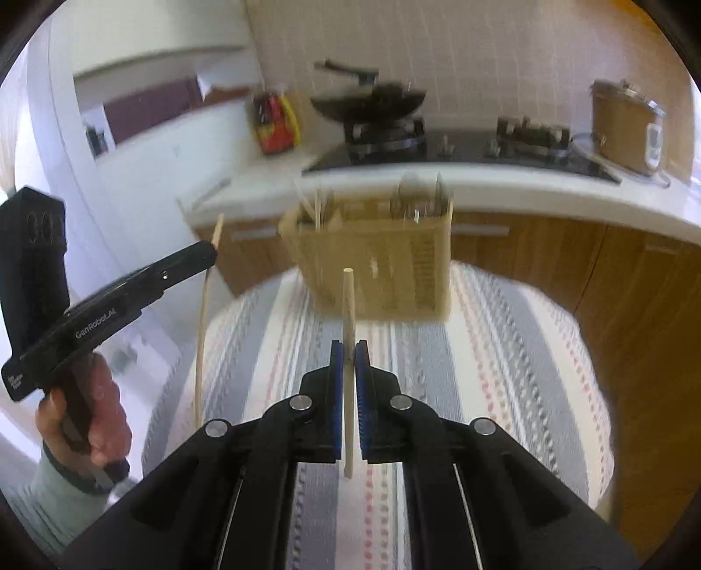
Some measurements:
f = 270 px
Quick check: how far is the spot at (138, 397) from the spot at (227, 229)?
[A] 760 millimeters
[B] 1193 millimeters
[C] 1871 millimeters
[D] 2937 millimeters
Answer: [A]
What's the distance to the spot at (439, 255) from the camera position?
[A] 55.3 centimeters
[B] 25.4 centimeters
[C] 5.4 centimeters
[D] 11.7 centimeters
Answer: [B]
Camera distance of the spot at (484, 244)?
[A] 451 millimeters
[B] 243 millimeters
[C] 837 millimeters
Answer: [A]
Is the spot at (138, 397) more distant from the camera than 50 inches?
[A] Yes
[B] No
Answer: [B]
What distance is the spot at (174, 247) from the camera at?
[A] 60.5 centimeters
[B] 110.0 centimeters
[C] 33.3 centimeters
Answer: [A]
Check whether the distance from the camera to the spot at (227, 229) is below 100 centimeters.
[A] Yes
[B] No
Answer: [A]
